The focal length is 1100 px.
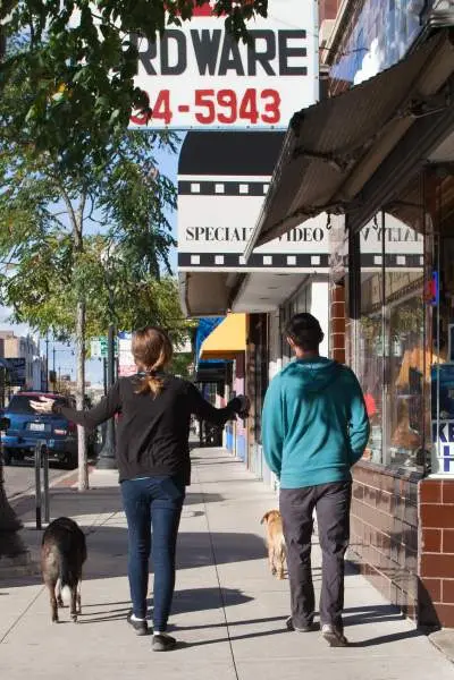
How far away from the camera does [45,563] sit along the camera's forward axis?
709 cm

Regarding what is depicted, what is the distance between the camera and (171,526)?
20.3ft

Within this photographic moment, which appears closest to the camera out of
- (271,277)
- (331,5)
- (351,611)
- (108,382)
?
(351,611)

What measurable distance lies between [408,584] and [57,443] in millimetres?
19598

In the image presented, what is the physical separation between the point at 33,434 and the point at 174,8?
19.4m

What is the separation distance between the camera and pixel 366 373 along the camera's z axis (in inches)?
359

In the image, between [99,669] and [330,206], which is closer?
[99,669]

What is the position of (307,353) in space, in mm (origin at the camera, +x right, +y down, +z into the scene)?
(469, 77, 6434)

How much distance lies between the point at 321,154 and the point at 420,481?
2.03 meters

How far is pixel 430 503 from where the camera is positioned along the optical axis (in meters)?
6.43

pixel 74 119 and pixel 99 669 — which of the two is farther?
pixel 74 119

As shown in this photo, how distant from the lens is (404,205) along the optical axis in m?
7.64

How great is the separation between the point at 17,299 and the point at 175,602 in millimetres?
11691

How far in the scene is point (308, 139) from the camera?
5996 millimetres

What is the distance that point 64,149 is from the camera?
24.8 ft

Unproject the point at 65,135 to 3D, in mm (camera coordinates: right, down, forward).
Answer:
(-1087, -1377, 7375)

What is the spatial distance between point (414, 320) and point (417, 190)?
0.87 metres

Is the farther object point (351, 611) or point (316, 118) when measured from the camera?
point (351, 611)

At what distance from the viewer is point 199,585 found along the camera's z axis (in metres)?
8.45

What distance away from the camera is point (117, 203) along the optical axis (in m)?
17.2

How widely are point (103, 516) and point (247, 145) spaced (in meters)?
5.22

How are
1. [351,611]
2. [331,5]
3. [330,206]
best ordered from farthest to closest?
1. [331,5]
2. [330,206]
3. [351,611]

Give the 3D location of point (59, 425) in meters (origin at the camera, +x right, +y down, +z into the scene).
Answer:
(-3.95, 2.02, 25.88)
